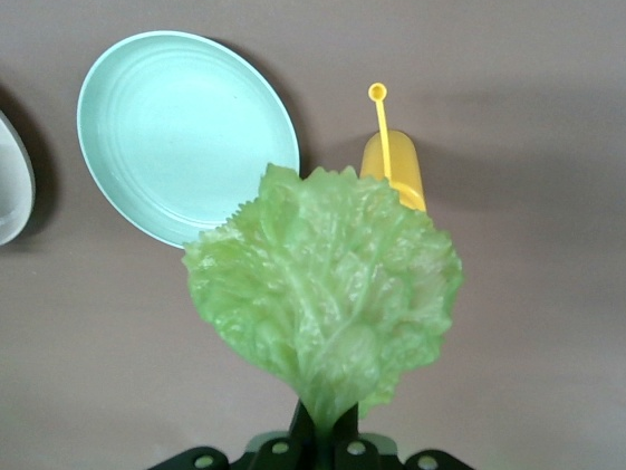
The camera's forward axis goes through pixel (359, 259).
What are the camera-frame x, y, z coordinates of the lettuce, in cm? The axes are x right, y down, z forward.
(-1.0, 0.7, 13.7)
